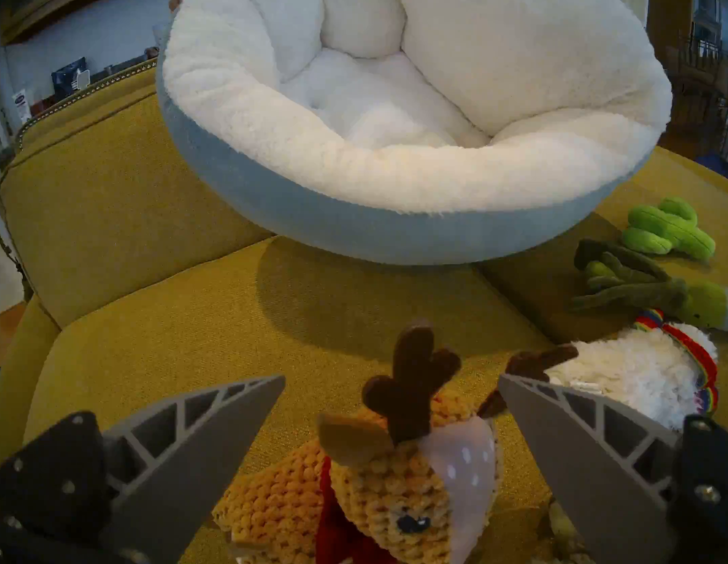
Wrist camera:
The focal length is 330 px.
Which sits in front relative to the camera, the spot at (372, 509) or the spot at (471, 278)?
spot at (372, 509)
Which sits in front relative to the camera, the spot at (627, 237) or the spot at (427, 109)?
spot at (627, 237)
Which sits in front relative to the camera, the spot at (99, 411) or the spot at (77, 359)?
spot at (99, 411)
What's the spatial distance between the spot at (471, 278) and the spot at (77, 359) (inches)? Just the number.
17.9
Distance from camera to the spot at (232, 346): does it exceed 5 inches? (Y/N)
Y
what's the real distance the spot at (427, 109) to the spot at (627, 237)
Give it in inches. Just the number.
11.4
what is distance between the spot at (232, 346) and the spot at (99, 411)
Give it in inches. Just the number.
5.6
